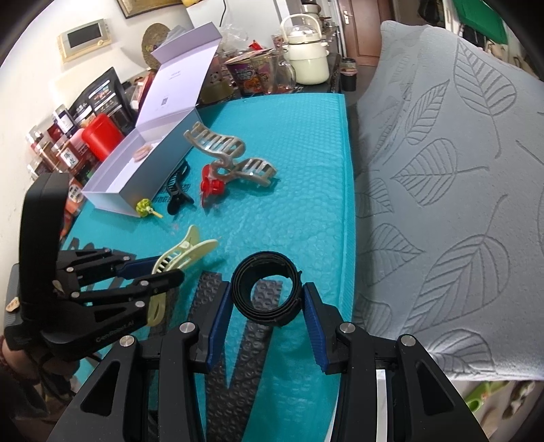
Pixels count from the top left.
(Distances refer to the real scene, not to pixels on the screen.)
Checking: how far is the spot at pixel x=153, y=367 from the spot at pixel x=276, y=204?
191 mm
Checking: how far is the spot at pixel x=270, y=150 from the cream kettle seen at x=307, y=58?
303 mm
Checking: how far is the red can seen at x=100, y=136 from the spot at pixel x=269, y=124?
469 mm
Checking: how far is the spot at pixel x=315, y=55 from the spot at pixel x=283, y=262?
487 mm
